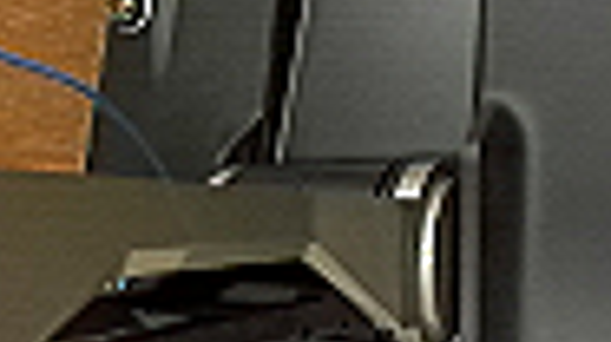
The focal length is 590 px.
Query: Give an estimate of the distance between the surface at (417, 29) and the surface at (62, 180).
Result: Approximately 37.8cm.
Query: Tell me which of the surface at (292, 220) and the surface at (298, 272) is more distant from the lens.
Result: I'd go with the surface at (298, 272).
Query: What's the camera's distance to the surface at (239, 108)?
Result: That's 53.0cm.
